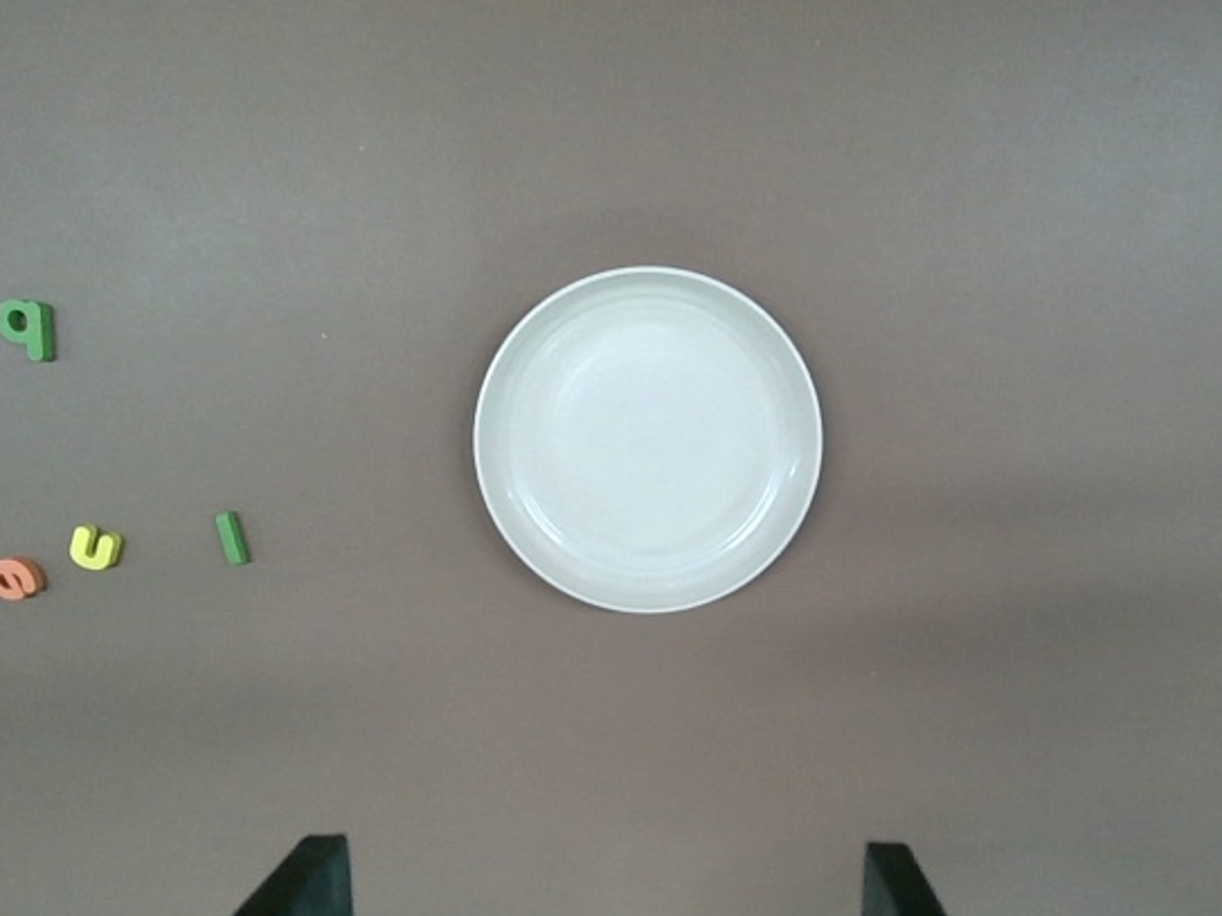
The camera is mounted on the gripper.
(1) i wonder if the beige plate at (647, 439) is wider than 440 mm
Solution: No.
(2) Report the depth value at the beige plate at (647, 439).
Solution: Around 20.3 in.
